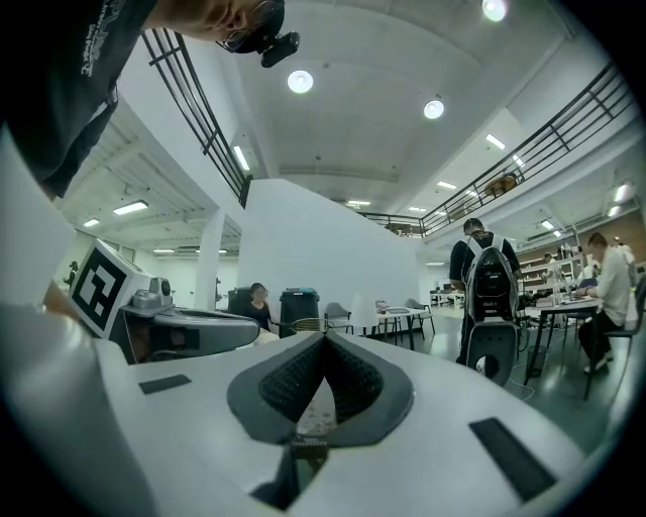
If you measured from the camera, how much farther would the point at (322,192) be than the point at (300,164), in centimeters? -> 167 centimeters
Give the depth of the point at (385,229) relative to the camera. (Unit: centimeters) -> 328 centimeters
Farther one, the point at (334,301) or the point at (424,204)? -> the point at (424,204)
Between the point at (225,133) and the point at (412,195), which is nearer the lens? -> the point at (225,133)
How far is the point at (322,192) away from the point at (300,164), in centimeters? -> 197 centimeters
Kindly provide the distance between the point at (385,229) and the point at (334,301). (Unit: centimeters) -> 193 centimeters
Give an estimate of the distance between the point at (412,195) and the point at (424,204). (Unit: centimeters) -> 204 centimeters
